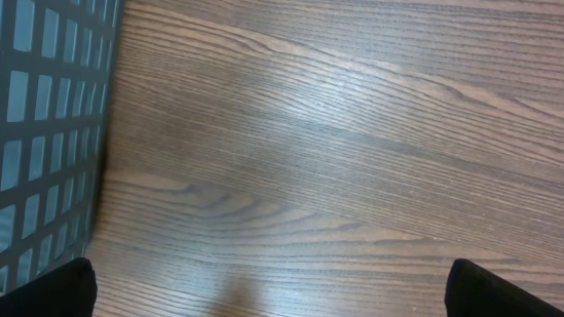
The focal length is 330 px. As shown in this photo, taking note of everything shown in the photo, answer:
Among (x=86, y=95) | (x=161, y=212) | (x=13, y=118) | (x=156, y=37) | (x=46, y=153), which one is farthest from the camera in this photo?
(x=161, y=212)

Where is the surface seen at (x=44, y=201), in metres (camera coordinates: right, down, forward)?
(-0.157, 0.029, 0.211)

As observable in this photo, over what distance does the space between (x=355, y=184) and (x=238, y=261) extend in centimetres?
15.0

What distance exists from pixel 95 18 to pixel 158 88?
3.74 inches

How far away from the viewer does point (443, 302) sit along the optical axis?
9.0 centimetres

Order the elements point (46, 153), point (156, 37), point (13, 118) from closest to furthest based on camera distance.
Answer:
point (13, 118) → point (46, 153) → point (156, 37)

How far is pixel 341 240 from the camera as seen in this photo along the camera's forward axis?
360 mm

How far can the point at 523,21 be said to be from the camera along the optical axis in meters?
0.337

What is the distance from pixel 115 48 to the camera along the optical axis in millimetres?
305

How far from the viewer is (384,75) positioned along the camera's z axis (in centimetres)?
33.7

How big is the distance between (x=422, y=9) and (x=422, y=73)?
0.199 feet

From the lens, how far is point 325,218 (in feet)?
1.166

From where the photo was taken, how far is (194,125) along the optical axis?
334 mm

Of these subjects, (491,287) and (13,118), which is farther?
(13,118)

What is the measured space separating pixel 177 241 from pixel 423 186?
26.7 centimetres

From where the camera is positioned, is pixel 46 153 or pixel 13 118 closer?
pixel 13 118

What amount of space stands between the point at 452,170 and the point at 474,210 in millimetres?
51

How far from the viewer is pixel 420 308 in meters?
0.377

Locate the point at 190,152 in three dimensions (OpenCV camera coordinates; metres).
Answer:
(-0.094, -0.006, 0.338)

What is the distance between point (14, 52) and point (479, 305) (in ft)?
0.696

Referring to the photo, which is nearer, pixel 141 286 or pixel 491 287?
pixel 491 287

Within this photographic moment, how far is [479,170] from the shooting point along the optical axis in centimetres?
35.7

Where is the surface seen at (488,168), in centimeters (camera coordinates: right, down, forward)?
(21.5, 1.1, 35.7)
